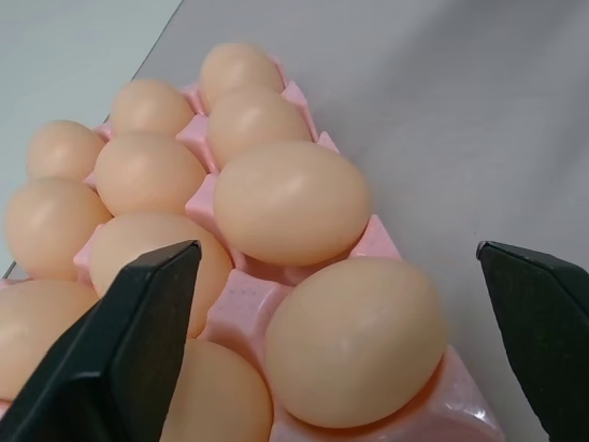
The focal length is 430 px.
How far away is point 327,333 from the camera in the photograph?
0.292ft

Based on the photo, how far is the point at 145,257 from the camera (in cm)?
8.6

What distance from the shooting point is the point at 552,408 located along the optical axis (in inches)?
2.89

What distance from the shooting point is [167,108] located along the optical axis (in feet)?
0.61

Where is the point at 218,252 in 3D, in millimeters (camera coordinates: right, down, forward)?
(-23, 10, 131)

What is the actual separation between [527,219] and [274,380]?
10.6cm

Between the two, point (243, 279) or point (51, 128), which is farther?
point (51, 128)

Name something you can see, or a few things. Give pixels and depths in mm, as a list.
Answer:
- pink egg carton [453, 432]: 90 mm
- corner egg [353, 341]: 87 mm

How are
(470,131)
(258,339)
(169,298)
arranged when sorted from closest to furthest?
(169,298), (258,339), (470,131)

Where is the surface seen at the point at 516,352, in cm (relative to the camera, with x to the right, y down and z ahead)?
(4.6, 2.7, 8.5)

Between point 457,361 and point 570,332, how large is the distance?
0.03 metres

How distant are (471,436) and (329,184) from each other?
0.07 metres

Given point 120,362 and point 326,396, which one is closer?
point 120,362

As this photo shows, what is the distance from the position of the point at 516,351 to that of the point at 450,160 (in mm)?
103

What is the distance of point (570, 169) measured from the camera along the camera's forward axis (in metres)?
0.15

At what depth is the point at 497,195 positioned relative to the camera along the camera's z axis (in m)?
0.16

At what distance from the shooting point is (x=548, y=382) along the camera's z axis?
0.07m

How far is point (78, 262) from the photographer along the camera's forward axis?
5.65 inches
